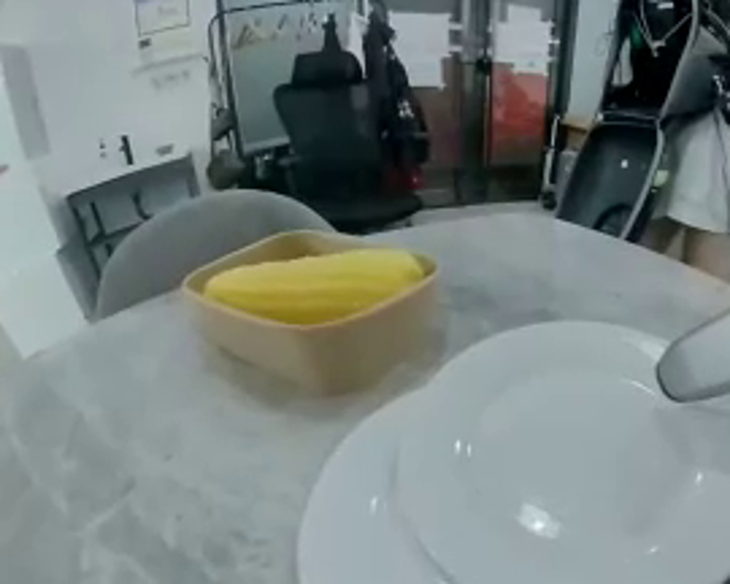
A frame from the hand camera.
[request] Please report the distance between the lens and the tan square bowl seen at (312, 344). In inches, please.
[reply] about 8.5 inches
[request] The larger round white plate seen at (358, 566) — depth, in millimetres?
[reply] about 126 millimetres
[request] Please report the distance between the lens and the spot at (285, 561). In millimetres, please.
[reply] about 143 millimetres
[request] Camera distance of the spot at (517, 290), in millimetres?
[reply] about 329 millimetres
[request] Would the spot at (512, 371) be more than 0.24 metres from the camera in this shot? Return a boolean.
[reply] false
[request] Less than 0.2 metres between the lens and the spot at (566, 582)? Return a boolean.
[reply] true
